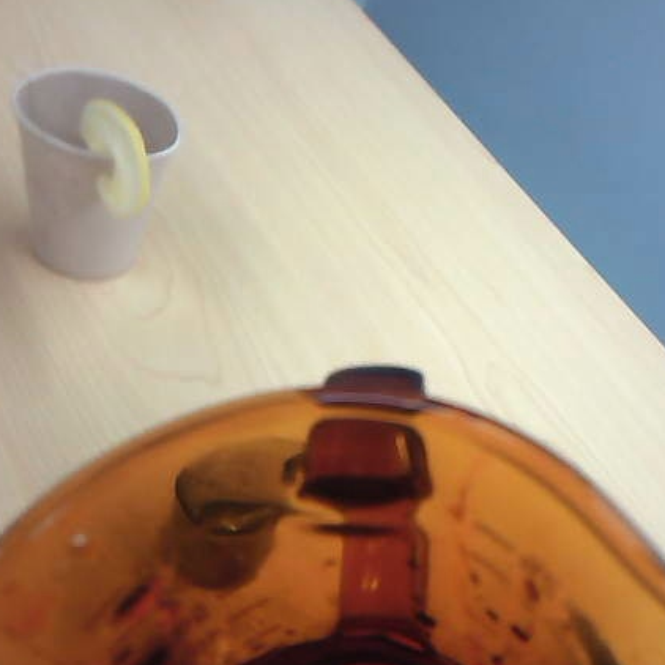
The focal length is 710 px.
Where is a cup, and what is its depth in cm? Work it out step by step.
Position in the image: (79, 238)
Opposite edges: (90, 70), (116, 275)
Apparent span = √((116 − 90)² + (275 − 70)²) = 207 px
Physical span ≈ 10.8 cm
Distance from the camera = focal length × physical span ÷ apparent span = 710 × 10.8 ÷ 207 = 37.0 cm
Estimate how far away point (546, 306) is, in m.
0.584
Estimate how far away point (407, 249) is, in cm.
55.4
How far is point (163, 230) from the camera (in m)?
0.455
